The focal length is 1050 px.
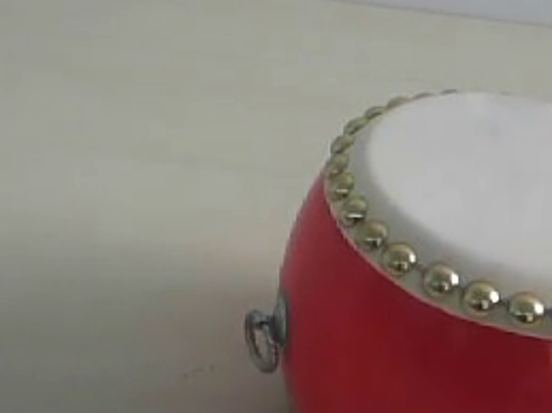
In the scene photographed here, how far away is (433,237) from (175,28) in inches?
14.33

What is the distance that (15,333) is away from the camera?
0.382 meters

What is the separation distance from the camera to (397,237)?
0.281 m

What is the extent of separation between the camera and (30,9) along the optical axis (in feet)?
1.986

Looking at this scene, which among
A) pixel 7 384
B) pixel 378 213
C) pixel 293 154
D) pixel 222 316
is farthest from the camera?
pixel 293 154

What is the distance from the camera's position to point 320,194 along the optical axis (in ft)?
1.016

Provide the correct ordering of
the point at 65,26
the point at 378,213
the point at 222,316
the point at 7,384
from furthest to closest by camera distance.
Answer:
the point at 65,26
the point at 222,316
the point at 7,384
the point at 378,213

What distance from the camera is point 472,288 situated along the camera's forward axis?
0.881 ft

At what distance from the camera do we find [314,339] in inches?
12.00

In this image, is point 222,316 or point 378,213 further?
point 222,316

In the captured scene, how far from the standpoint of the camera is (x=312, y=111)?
0.547 meters

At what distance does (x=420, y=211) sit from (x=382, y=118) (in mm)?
52

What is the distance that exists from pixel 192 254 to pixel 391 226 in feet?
0.536

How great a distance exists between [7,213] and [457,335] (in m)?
0.236

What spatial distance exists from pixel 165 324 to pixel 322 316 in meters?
0.111

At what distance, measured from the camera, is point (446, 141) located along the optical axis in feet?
1.050

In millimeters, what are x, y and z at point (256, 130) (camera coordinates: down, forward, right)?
(-38, 525, -9)

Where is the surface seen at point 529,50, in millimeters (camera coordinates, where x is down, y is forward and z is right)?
(-96, 646, 156)

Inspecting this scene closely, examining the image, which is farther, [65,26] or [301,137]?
[65,26]

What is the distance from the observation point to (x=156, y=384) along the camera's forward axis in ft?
1.209

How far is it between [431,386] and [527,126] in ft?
0.329

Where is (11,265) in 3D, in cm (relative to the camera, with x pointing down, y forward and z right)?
(2.3, 41.4, -10.4)

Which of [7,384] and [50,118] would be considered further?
[50,118]
